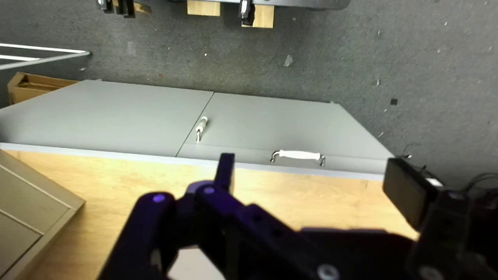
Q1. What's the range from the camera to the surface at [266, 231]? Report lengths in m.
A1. The depth is 0.085 metres.

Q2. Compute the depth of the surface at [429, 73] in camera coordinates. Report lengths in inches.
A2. It's 45.6 inches away.

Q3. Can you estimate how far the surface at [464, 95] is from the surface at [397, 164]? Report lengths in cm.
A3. It's about 133.5 centimetres.

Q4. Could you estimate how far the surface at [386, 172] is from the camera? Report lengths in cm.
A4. About 15.9 centimetres.

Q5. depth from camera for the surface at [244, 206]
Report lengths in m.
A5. Roughly 0.098 metres.

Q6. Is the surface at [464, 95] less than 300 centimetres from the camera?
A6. yes

